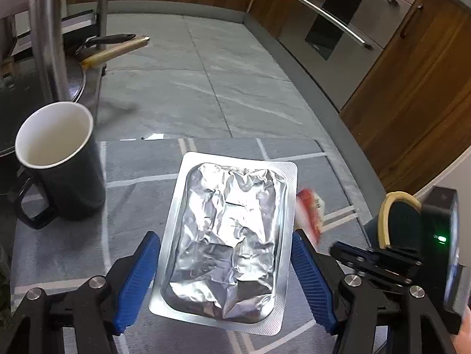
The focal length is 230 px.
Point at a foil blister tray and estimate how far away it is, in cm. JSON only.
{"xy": [228, 245], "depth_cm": 10.9}
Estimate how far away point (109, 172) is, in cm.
28.5
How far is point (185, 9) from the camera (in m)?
1.204
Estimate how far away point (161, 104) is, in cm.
72.0
